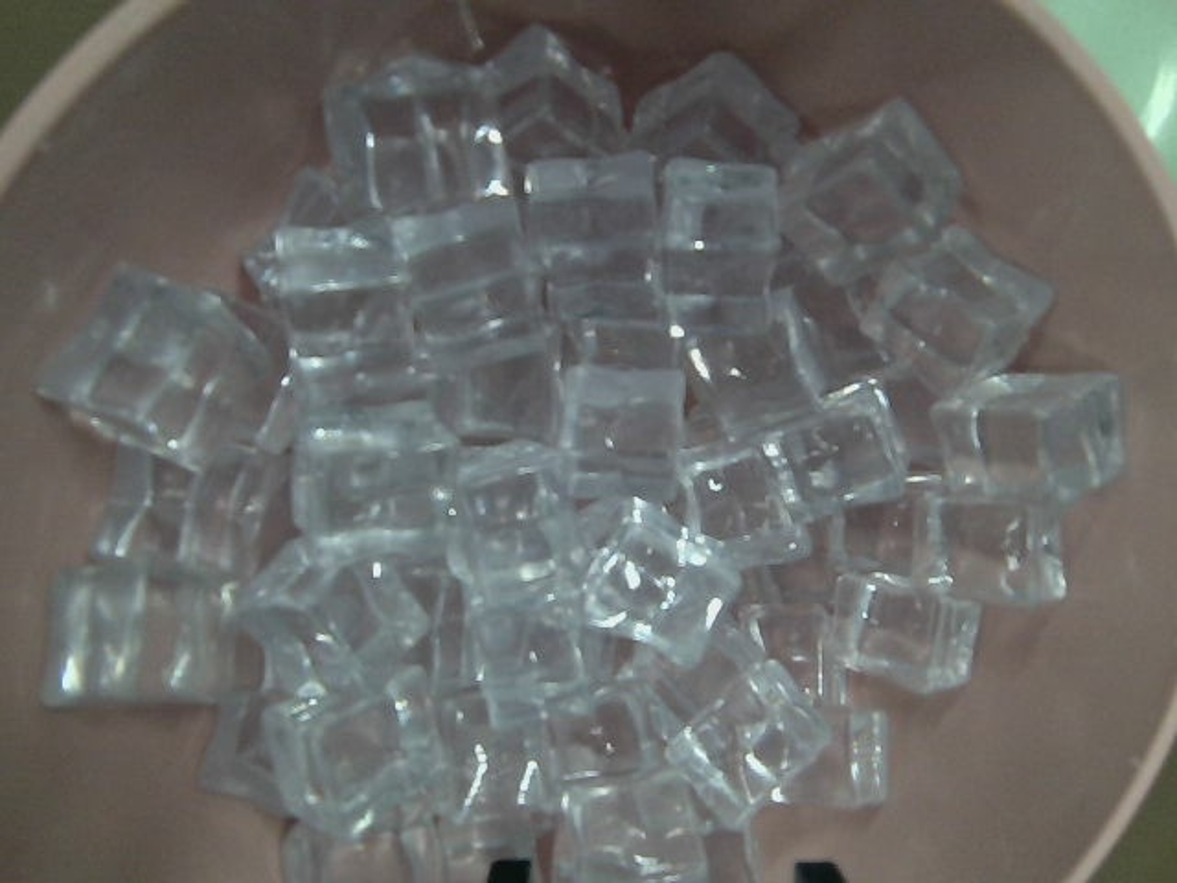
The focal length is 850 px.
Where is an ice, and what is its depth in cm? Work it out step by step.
Position in the image: (1032, 436)
Edge pixels: (1028, 374), (1028, 497)
Size in pixels = 497 − 374 = 123 px
Real size ≈ 2.3 cm
Distance = focal length × real size ÷ size in pixels = 850 × 2.3 ÷ 123 = 15.9 cm
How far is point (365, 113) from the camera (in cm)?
13.8
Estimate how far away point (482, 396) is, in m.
0.156
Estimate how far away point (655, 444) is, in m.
0.165
